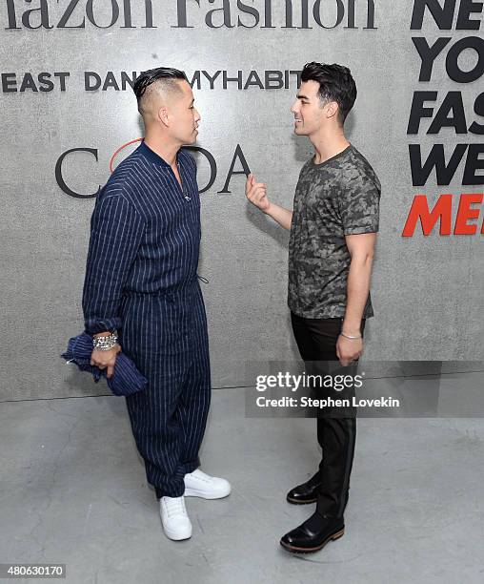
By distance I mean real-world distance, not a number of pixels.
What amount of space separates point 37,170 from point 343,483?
2.17 metres

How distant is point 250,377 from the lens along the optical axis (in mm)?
3615

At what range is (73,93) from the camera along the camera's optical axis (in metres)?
3.10

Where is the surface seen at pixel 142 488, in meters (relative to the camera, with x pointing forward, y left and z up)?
(2.61, 0.42, -0.83)

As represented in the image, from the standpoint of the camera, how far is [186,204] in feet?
7.11

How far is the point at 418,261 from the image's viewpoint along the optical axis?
11.6 feet

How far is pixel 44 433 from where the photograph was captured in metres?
3.10

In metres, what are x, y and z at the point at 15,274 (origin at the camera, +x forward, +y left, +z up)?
(3.31, 1.22, 0.09)

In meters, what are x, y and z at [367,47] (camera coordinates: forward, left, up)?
(3.20, -0.65, 1.27)

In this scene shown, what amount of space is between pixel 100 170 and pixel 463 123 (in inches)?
77.4

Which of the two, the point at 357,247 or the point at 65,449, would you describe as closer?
the point at 357,247

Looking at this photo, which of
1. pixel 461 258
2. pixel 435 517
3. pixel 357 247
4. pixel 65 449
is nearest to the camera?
pixel 357 247

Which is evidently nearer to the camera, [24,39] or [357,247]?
[357,247]

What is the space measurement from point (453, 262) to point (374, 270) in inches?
18.6

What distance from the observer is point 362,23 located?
10.4 ft

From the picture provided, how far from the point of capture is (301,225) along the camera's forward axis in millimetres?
2133

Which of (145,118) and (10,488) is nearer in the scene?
(145,118)

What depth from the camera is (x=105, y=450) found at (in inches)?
115

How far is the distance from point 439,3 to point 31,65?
2103 mm

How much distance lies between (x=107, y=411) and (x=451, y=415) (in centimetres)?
183

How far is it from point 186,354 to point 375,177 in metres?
0.92

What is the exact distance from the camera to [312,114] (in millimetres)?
2043

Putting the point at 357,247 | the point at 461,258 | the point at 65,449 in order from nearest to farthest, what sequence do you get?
the point at 357,247 → the point at 65,449 → the point at 461,258
